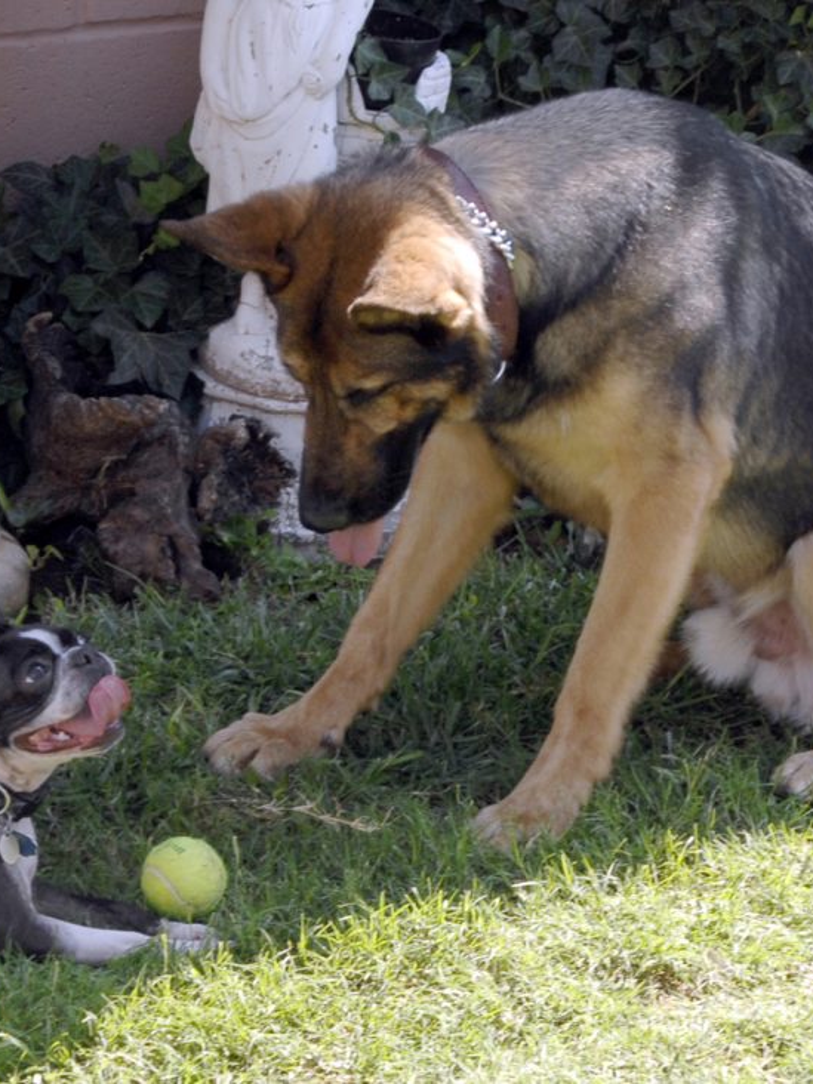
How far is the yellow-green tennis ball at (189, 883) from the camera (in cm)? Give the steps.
Edge pixels: (139, 878), (228, 878)
Physical size ≈ 16.8 cm
Size in pixels = 228 − 139 = 89 px
Focal length ≈ 1940 px
Distance from the camera = focal length × physical size ÷ size in pixels = 1940 × 16.8 ÷ 89 = 366.2 cm
